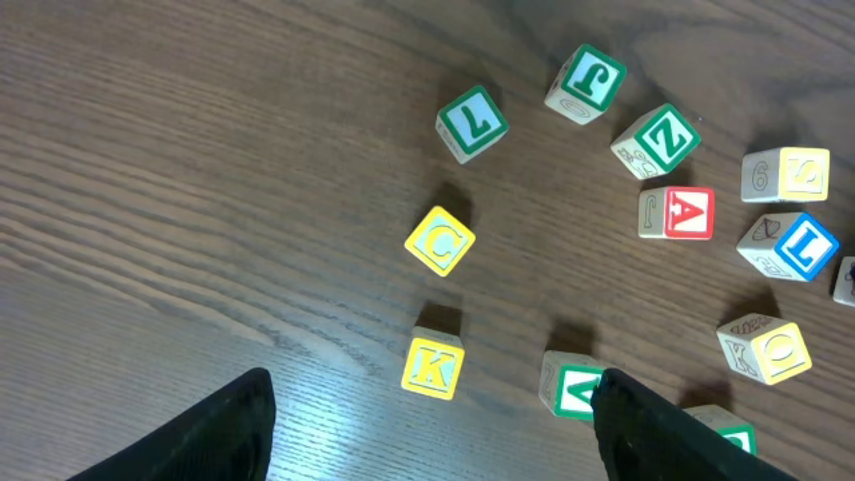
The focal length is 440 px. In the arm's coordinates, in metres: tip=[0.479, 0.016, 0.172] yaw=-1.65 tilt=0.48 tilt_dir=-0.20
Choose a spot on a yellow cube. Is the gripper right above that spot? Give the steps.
Yellow cube: pixel (441, 241)
Going straight down, the gripper lands at: (410, 300)
Gap right in the image ≈ 0.016 m
Gap up in the image ≈ 0.036 m
Image right, in the arm's axes = (cos(yaw), sin(yaw)) = (cos(-1.65), sin(-1.65)) = (-0.079, -0.997)
Image up, in the arm's axes = (-sin(yaw), cos(yaw)) = (0.997, -0.079)
Move = gap right × image right + gap up × image up = 0.016 × (-0.079, -0.997) + 0.036 × (0.997, -0.079) = (0.035, -0.019) m
Goal = tip + move = (0.479, 0.016) + (0.035, -0.019) = (0.514, -0.003) m
Distance to move = √(0.035² + (-0.019)²) = 0.040 m
Lined up (within 0.02 m)? 0.040 ≥ 0.02, so no
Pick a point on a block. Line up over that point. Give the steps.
Block: pixel (580, 95)
Going straight down, the gripper lands at: (410, 300)
Gap right in the image ≈ 0.094 m
Gap up in the image ≈ 0.120 m
Image right, in the arm's axes = (cos(yaw), sin(yaw)) = (cos(-1.65), sin(-1.65)) = (-0.079, -0.997)
Image up, in the arm's axes = (-sin(yaw), cos(yaw)) = (0.997, -0.079)
Move = gap right × image right + gap up × image up = 0.094 × (-0.079, -0.997) + 0.120 × (0.997, -0.079) = (0.112, -0.103) m
Goal = tip + move = (0.479, 0.016) + (0.112, -0.103) = (0.591, -0.087) m
Distance to move = √(0.112² + (-0.103)²) = 0.152 m
Lined up before moving (within 0.02 m)? 0.152 ≥ 0.02, so no
